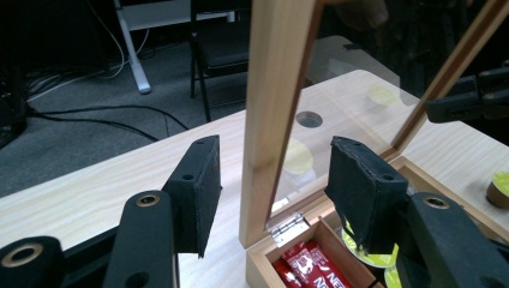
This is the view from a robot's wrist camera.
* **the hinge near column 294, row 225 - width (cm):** 1.8
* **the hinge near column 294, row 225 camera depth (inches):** 10.0
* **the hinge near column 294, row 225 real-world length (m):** 0.036
